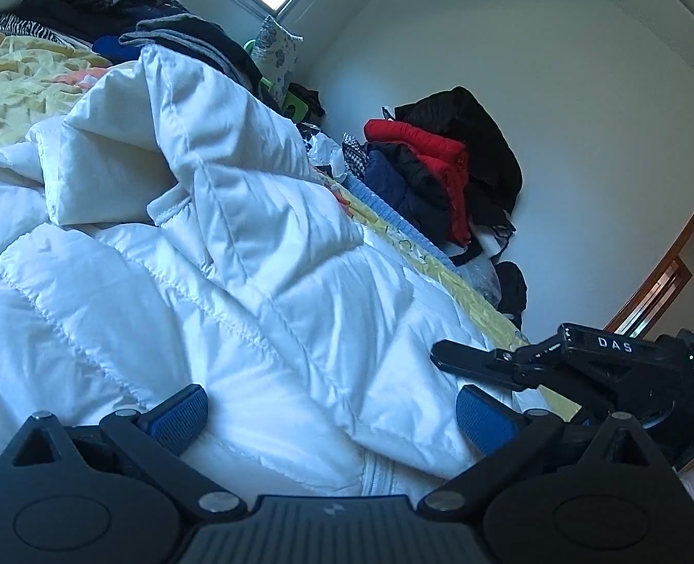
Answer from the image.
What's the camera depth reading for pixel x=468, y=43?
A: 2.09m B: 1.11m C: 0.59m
A: 2.09m
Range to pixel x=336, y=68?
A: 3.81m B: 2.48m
B: 2.48m
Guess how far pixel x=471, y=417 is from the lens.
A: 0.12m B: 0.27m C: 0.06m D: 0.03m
A: 0.12m
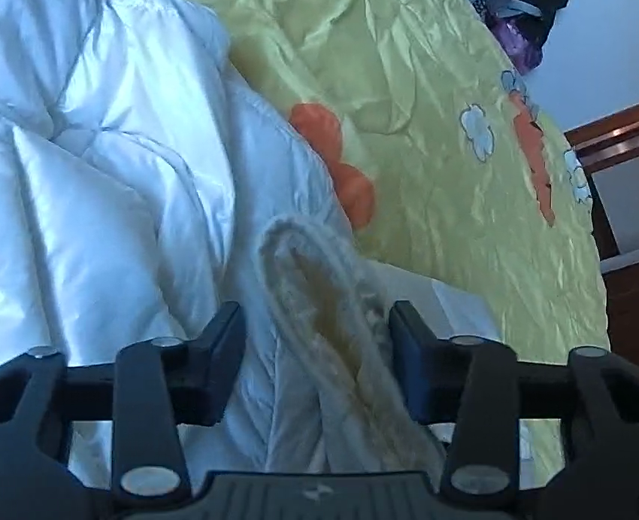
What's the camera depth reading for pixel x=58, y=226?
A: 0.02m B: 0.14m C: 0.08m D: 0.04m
B: 0.14m
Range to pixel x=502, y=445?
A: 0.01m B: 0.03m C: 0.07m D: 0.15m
C: 0.07m
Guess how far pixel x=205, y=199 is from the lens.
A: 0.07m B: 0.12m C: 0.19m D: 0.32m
C: 0.19m
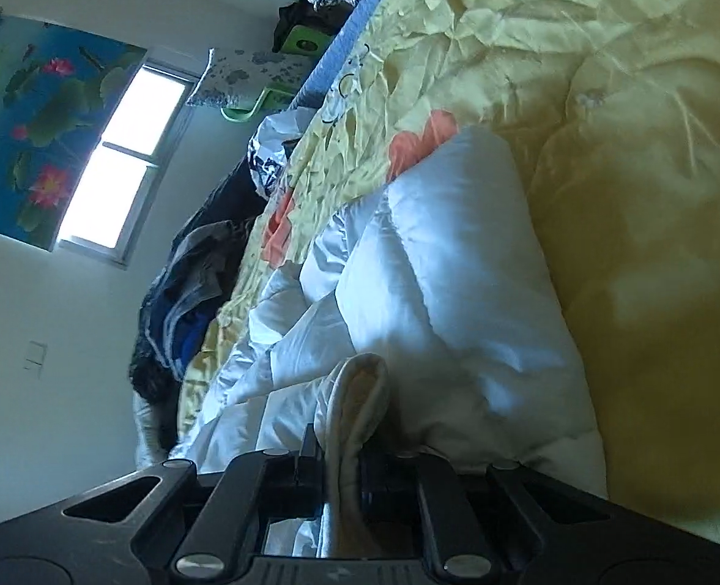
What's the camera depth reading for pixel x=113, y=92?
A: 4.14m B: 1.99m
B: 1.99m
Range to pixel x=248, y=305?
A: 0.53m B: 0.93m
A: 0.53m
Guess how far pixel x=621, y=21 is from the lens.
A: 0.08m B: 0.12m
B: 0.12m
